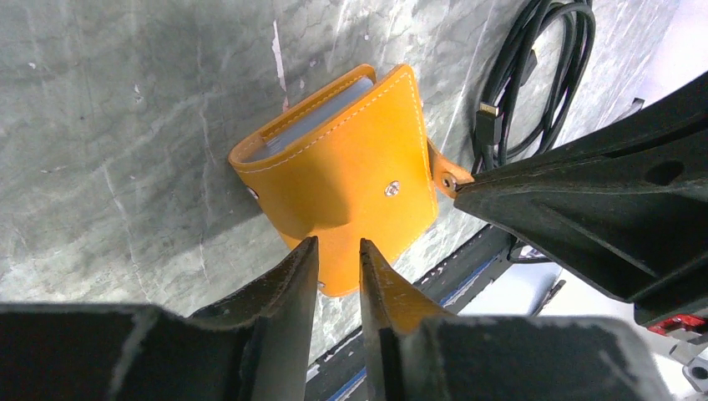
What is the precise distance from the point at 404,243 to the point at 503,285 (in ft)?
1.28

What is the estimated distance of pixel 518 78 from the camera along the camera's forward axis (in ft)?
0.73

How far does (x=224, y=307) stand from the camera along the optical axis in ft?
0.26

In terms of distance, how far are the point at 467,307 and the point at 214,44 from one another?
16.92 inches

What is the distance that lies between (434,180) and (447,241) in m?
0.15

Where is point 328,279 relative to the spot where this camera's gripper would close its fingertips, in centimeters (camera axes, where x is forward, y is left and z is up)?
(3.4, 0.6, -2.2)

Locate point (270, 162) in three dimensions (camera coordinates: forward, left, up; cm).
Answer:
(12.6, 2.9, 1.4)

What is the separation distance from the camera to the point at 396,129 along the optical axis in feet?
0.48

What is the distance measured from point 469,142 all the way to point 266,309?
0.711 ft

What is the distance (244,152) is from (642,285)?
15.9 cm

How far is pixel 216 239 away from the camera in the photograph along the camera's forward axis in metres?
0.15

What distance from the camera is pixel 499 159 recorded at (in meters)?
0.25

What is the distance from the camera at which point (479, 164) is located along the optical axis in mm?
243

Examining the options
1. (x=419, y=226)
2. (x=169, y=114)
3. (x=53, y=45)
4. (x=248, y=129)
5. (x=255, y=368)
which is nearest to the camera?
(x=255, y=368)

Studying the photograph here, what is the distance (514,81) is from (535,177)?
0.11 metres

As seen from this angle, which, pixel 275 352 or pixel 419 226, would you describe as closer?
pixel 275 352

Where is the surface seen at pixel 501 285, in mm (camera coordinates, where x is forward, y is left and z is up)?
(518, -214, -119)

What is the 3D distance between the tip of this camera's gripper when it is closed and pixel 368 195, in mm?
25

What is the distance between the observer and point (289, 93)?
0.463ft

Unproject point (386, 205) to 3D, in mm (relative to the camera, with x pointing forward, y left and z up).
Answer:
(168, -16, -1)

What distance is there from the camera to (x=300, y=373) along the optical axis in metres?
0.12

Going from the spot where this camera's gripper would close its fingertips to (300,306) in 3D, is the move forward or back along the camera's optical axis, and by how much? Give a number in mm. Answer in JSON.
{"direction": "back", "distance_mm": 39}

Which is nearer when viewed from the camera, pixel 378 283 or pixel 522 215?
pixel 378 283

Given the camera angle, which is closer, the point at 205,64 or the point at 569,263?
the point at 205,64

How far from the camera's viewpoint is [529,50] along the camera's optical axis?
217 millimetres

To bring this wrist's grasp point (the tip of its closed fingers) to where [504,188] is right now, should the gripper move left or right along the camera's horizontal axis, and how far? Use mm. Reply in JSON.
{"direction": "right", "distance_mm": 68}

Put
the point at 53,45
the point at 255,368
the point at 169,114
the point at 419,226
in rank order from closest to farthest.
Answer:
the point at 255,368, the point at 53,45, the point at 169,114, the point at 419,226
